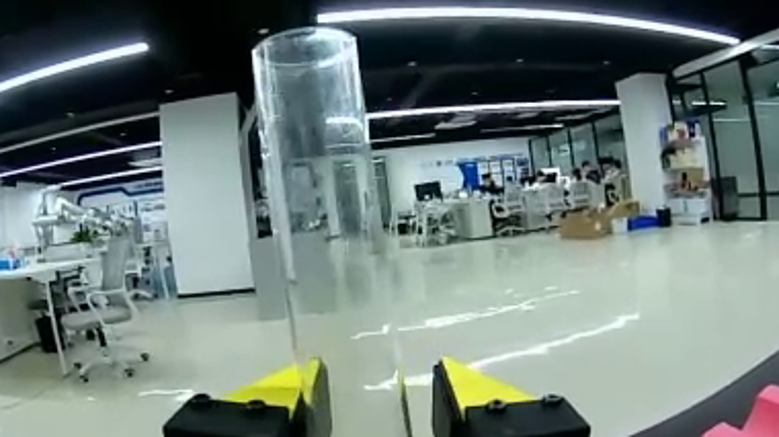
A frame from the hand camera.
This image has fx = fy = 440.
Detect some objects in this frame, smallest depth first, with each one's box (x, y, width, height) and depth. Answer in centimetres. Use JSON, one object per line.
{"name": "white office chair", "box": [61, 234, 89, 148], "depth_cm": 254.2}
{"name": "cardboard box", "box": [668, 166, 39, 25], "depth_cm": 490.3}
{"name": "cardboard box", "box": [560, 209, 51, 31], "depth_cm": 546.5}
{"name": "white office chair", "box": [418, 201, 37, 45], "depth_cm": 550.4}
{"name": "white desk", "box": [445, 199, 49, 41], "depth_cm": 555.8}
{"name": "white office chair", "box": [490, 185, 35, 51], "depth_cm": 561.8}
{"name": "white office chair", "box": [541, 183, 29, 43], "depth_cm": 564.9}
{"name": "white office chair", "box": [568, 181, 35, 28], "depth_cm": 565.3}

